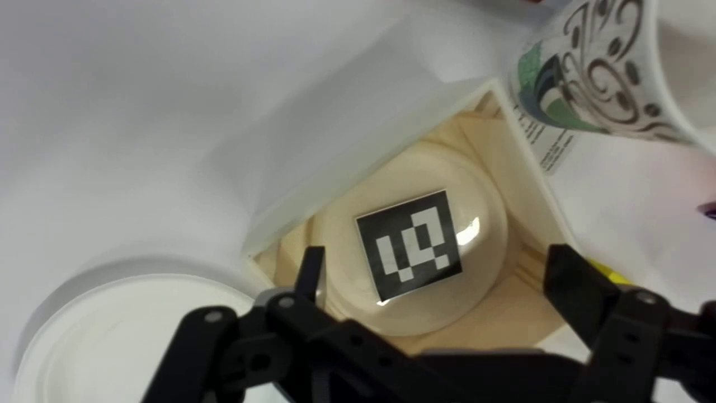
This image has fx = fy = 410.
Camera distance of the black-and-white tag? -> 25 cm
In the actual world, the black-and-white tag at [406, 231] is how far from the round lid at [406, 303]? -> 5 cm
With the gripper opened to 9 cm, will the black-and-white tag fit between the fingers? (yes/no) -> yes
